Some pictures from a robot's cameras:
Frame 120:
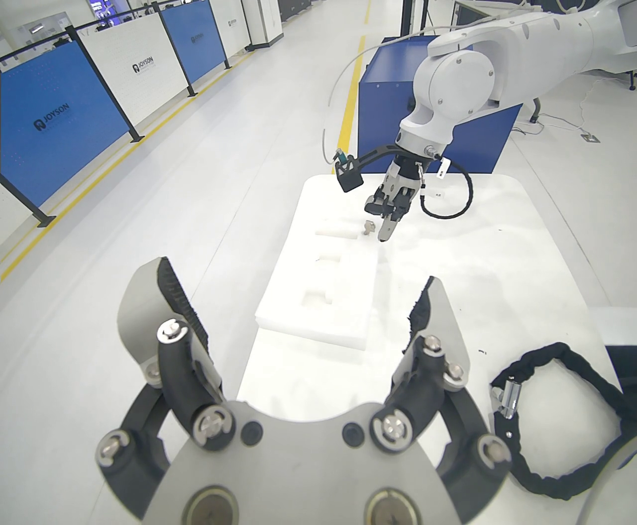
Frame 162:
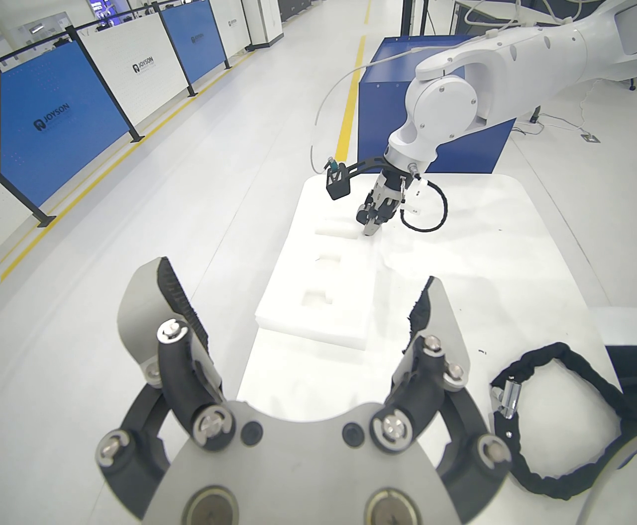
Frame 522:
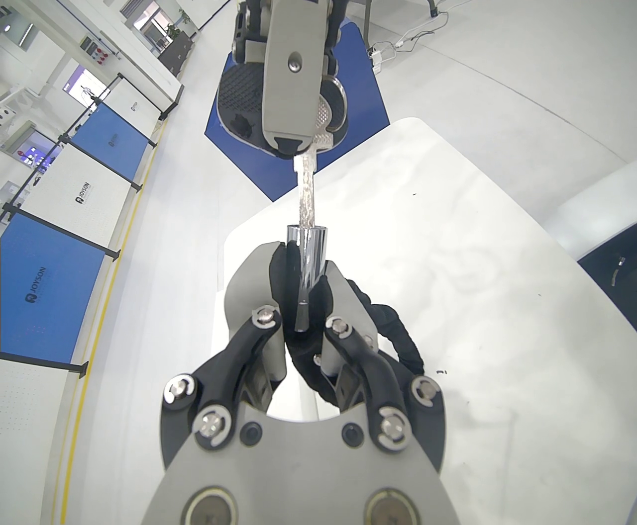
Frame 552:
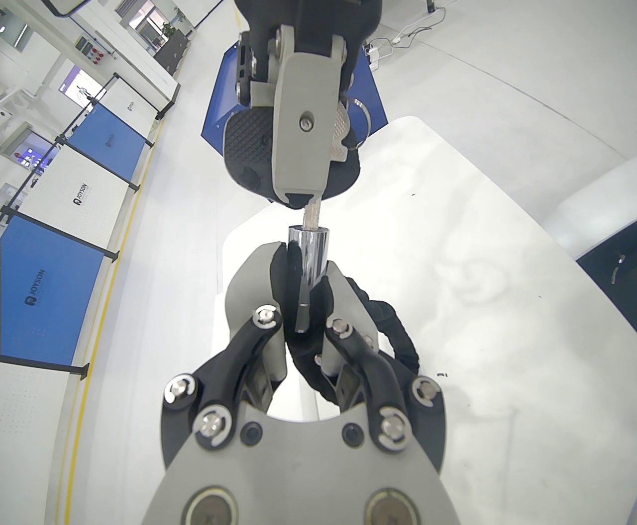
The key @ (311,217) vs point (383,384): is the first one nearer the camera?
no
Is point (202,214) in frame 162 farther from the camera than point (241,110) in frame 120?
no
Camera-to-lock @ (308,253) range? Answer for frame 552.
0.11 meters
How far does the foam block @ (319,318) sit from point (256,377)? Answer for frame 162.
0.15 meters
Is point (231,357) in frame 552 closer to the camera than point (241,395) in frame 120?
yes
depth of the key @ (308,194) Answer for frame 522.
0.11 meters
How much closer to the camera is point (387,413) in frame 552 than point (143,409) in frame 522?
1.47 meters
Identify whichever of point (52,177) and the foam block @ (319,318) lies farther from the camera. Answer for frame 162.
point (52,177)
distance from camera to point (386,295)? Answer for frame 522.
0.39 meters
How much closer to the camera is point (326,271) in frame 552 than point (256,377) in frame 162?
0.29 meters
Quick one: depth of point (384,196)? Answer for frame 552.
0.47 meters
